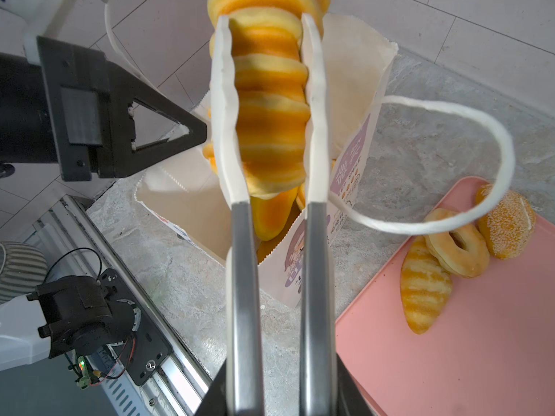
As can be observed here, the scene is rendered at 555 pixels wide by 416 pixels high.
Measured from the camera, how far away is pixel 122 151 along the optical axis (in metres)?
0.171

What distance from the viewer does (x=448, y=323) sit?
34.7 cm

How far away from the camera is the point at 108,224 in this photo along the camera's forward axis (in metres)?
0.514

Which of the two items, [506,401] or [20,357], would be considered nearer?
[20,357]

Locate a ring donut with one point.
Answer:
(457, 245)

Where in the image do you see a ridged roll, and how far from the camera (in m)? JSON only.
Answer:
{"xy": [423, 290], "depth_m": 0.333}

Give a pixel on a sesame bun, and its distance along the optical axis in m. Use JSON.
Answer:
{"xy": [506, 225], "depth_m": 0.343}

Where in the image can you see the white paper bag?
[357,68]

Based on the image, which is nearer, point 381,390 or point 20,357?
point 20,357

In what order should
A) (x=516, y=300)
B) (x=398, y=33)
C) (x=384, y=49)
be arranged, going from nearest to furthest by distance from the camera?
1. (x=384, y=49)
2. (x=516, y=300)
3. (x=398, y=33)

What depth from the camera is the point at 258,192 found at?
115 millimetres

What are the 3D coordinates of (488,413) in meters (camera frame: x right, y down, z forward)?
(0.283, 0.255, 0.301)

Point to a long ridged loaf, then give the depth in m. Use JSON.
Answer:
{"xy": [270, 105], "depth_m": 0.104}

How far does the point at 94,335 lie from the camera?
314 millimetres

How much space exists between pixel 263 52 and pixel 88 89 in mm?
101

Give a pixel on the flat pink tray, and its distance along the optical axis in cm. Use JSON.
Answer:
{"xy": [475, 369], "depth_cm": 32.1}

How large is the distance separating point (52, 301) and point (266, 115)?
368 millimetres

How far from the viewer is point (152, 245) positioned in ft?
1.576

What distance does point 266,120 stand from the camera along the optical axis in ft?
0.342

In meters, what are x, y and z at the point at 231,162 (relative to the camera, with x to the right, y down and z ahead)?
(-0.015, -0.013, 0.082)

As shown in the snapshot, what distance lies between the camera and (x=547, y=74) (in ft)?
1.440

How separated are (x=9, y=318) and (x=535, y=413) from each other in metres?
0.647

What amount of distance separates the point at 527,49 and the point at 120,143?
63.5 cm
